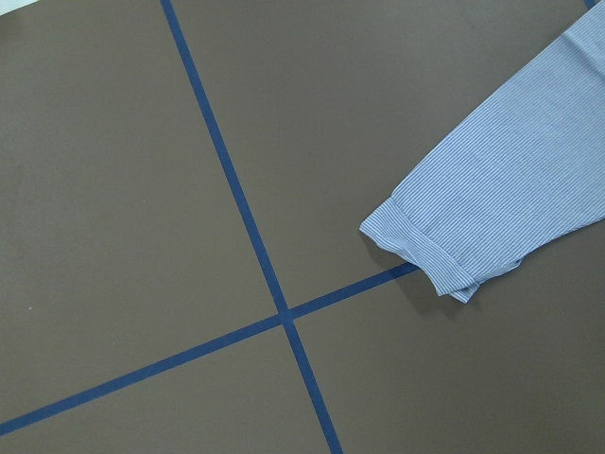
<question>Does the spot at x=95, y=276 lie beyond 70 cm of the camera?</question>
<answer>nope</answer>
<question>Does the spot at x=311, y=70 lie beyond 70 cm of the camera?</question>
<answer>nope</answer>
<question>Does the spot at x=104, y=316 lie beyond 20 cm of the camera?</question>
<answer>yep</answer>
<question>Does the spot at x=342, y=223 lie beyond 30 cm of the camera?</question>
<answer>yep</answer>
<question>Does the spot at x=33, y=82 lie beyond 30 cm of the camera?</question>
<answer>yep</answer>
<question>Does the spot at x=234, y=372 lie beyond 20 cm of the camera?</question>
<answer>yep</answer>
